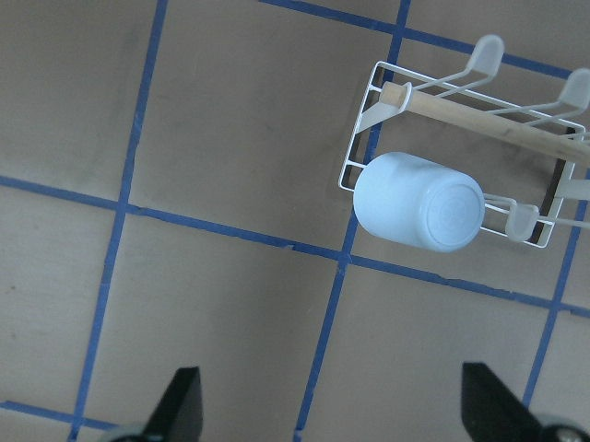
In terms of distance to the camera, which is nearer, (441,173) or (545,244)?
(441,173)

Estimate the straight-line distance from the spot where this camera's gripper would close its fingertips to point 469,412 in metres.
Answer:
0.05

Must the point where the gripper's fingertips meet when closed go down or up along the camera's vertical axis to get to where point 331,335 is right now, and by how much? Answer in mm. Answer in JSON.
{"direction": "down", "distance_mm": 66}

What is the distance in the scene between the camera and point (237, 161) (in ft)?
1.45

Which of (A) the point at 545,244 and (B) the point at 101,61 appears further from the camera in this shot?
(A) the point at 545,244

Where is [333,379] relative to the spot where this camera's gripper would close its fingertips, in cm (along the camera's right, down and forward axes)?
(2.8, 11.6, 30.8)

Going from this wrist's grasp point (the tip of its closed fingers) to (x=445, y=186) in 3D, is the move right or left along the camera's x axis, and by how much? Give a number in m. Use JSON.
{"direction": "right", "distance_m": 0.090}

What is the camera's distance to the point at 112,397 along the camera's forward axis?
1.521ft

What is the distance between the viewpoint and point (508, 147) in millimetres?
447

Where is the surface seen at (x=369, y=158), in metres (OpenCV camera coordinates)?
(0.075, -0.065, 0.445)

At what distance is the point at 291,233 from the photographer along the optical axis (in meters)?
0.45

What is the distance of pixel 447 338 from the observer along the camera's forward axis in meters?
0.47

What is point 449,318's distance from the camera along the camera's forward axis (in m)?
0.47

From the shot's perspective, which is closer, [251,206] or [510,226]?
[510,226]

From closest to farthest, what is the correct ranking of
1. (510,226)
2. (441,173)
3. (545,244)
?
(441,173) < (510,226) < (545,244)

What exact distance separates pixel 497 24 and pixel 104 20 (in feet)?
1.29

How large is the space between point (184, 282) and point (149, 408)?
146 millimetres

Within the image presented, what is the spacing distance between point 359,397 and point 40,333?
1.147ft

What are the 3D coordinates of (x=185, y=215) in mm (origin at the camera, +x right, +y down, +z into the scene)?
(-115, -5, 446)

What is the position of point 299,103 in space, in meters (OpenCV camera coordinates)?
(0.002, -0.120, 0.437)

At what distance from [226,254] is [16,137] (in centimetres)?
24.3

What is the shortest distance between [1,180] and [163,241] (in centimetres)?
17.6

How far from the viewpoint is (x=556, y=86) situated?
441 millimetres

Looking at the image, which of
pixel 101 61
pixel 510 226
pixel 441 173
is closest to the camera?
pixel 441 173

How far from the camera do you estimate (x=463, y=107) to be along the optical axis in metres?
0.27

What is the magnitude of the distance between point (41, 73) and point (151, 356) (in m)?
0.31

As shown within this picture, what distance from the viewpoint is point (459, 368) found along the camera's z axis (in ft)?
1.54
